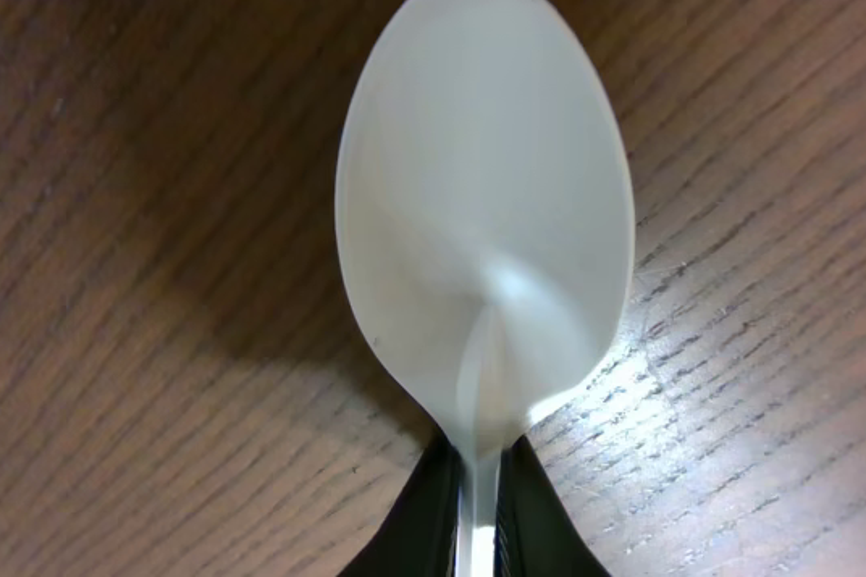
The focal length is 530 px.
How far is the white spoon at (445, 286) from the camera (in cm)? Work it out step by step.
Actual size ≈ 4.1 cm
Opposite edges: (346, 286), (626, 286)
Size in pixels = 626 - 346 = 280 px
Depth = focal length * actual size / size in pixels = 530 * 4.1 / 280 = 7.8 cm
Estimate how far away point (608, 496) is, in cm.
9.9
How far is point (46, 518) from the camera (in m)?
0.101
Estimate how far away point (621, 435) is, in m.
0.092
